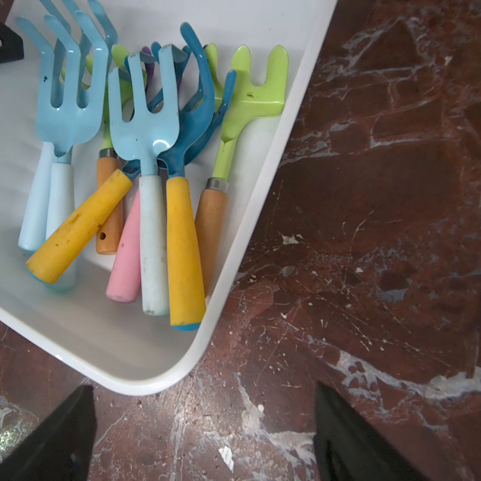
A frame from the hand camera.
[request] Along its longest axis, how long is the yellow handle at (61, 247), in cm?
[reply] About 9.9 cm.
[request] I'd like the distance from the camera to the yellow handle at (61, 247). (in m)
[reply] About 0.206 m.
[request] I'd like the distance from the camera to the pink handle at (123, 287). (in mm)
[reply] About 216 mm.
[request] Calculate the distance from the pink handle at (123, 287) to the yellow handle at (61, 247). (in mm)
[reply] About 54 mm.
